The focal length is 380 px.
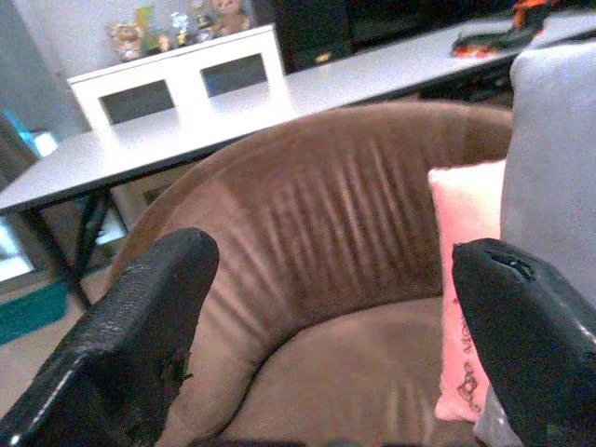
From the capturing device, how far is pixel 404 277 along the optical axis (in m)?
0.757

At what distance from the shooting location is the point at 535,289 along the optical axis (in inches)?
2.79

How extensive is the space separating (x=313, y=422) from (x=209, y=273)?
55.3 cm

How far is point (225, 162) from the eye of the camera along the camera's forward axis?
2.356 ft

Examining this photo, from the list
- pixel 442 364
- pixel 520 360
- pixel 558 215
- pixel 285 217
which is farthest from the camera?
pixel 285 217

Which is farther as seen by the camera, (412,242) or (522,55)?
(412,242)

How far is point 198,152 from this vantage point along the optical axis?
2.622ft

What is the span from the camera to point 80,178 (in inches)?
31.74

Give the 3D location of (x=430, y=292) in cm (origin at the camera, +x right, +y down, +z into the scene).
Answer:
(25.9, 13.8, 76.6)

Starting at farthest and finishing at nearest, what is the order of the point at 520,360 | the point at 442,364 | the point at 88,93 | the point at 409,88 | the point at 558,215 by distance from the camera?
the point at 88,93
the point at 409,88
the point at 442,364
the point at 558,215
the point at 520,360

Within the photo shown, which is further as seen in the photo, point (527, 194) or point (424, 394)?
point (424, 394)

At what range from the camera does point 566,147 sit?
11.35 inches

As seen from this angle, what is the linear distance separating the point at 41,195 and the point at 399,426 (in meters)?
0.784

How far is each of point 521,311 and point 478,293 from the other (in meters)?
0.015

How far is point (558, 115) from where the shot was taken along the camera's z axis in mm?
296

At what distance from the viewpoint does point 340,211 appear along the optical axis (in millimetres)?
721

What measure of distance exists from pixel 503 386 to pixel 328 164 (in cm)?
66.1

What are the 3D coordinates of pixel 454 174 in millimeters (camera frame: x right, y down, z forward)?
(247, -80, 613)

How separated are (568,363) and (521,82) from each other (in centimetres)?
34.9

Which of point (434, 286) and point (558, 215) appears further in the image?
point (434, 286)

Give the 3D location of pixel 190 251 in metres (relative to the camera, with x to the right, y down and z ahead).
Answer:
(-0.025, 0.006, 0.086)

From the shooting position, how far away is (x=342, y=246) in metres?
0.728

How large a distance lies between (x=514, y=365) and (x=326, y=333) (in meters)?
0.687
